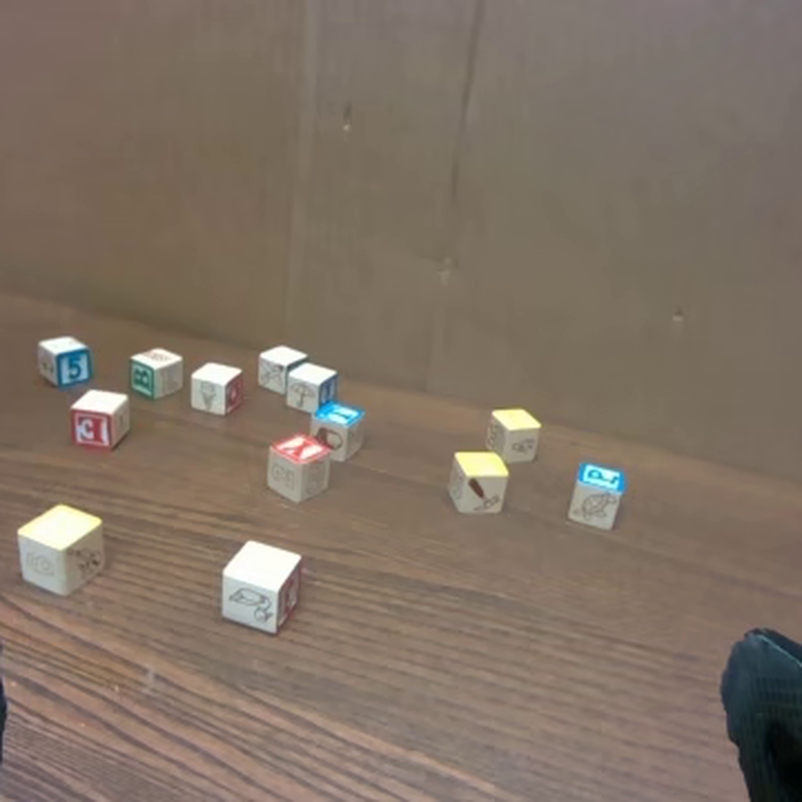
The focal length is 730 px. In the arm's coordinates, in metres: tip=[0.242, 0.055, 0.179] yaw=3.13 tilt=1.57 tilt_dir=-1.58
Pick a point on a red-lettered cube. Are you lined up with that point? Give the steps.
Red-lettered cube: pixel (103, 408)
Going straight down, the gripper lands: below the picture
Error right in the picture ~ -0.175 m
Error up in the picture ~ 0.373 m
Picture right, in the arm's axes = (cos(yaw), sin(yaw)) = (cos(3.13), sin(3.13)) = (-1.000, 0.012)
Picture up, in the arm's axes = (-sin(yaw), cos(yaw)) = (-0.012, -1.000)
Move = error right * picture right + error up * picture up = -0.175 * (-1.000, 0.012) + 0.373 * (-0.012, -1.000) = (0.171, -0.375) m
Goal = tip + move = (0.242, 0.055) + (0.171, -0.375) = (0.413, -0.320) m
Distance to move = sqrt(0.171**2 + (-0.375)**2) = 0.412 m
Lined up (within 0.02 m)? 0.412 >= 0.02, so no
